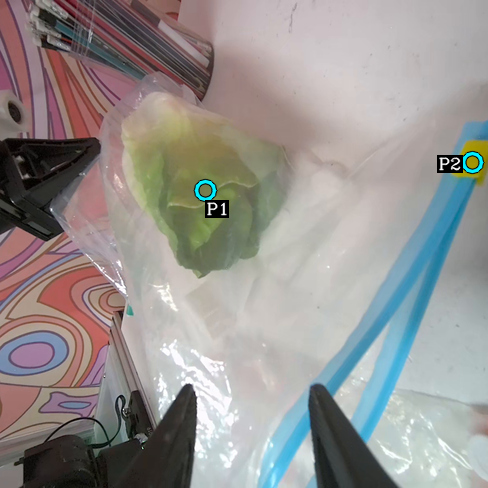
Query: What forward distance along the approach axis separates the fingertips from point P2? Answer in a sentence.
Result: Measured along the approach axis, the fingertips are short of point P2 by 6.0 centimetres.
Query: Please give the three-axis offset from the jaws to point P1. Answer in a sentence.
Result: For the tool tip to get to point P1, move it 3.4 centimetres left, 3.5 centimetres up and 12.0 centimetres forward.
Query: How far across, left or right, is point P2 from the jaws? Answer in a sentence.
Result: Lining my fingers up with point P2 takes a sideways move of 9.6 centimetres right.
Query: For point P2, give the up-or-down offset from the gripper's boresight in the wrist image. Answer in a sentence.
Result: Measured in the wrist cam image, point P2's vertical distance from the end effector's aim line is 6.4 centimetres up.
